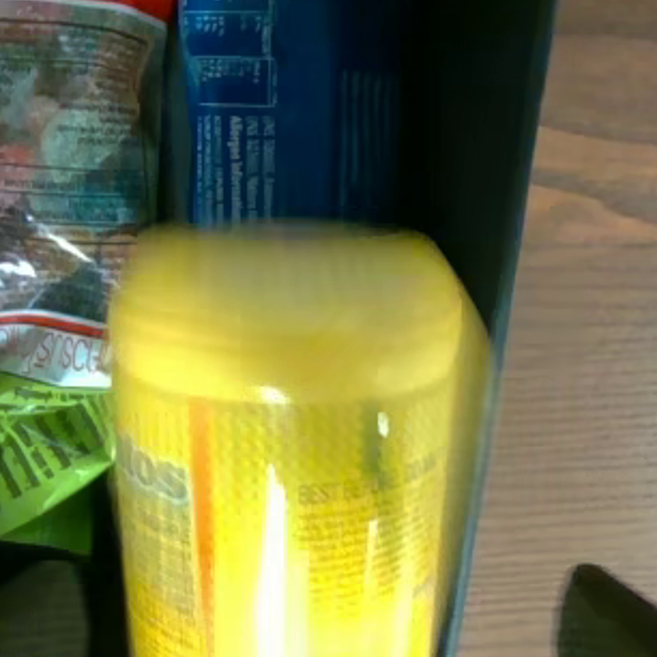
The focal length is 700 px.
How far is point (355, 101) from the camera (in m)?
0.14
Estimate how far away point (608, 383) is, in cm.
21.4
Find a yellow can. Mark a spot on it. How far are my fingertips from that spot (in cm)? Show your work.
Where the fingertips would meet: at (306, 599), depth ≈ 9.5 cm
Yellow can: at (288, 333), depth ≈ 9.6 cm
Forward = object depth - fingertip depth = 9.6 - 9.5 = 0.1 cm
Right of the fingertips ≈ -0.2 cm
Down from the fingertips ≈ -3.6 cm
Total distance = √(forward² + right² + down²) = √(0.1² + (-0.2)² + (-3.6)²) = 3.6 cm
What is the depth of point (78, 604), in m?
0.10
